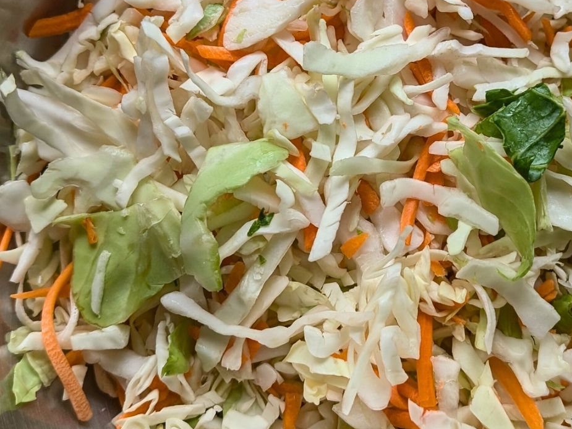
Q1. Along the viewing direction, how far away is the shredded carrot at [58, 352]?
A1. 11.6 inches from the camera.

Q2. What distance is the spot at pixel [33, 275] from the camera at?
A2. It's roughly 12.0 inches from the lens.

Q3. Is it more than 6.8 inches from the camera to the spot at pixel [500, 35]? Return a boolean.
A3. True

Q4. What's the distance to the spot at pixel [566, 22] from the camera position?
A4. I'd estimate 12.1 inches.

